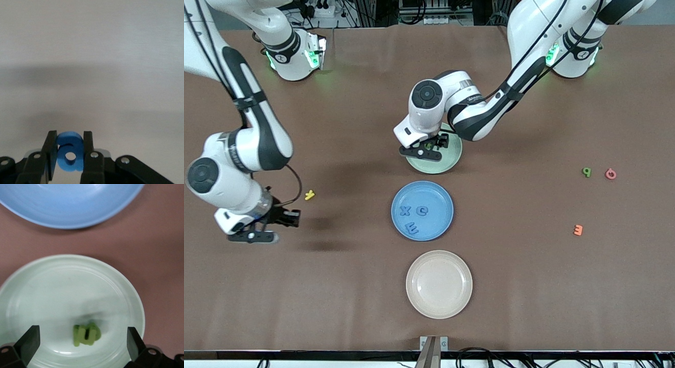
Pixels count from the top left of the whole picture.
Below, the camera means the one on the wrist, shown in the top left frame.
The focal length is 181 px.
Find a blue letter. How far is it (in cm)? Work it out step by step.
Position in the image: (69, 150)
Opposite edges: (70, 131), (70, 171)
Size in the image = 171 − 131 = 40 px
True size ≈ 3.1 cm
Distance from the camera = focal length × true size ÷ size in the image = 181 × 3.1 ÷ 40 = 14.0 cm
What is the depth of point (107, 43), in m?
0.244
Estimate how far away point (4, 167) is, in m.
0.104
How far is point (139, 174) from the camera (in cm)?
9.6
